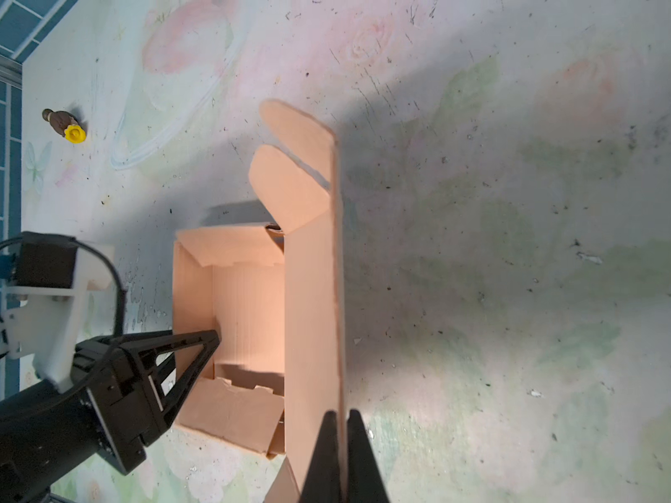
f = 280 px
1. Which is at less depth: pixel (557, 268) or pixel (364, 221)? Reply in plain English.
Comparing how far pixel (557, 268) and pixel (364, 221) are from the camera, the nearer is pixel (557, 268).
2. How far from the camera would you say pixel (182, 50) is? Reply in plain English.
From where the picture was taken, pixel (182, 50) is about 34 centimetres away.
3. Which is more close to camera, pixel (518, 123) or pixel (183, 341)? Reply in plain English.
Comparing pixel (518, 123) with pixel (183, 341), the nearer to the camera is pixel (518, 123).
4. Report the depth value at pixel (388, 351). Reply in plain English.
Measured from the camera, pixel (388, 351) is 20 centimetres away.
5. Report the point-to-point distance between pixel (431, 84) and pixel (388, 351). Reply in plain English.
As the crow flies, pixel (431, 84) to pixel (388, 351) is 18 centimetres.
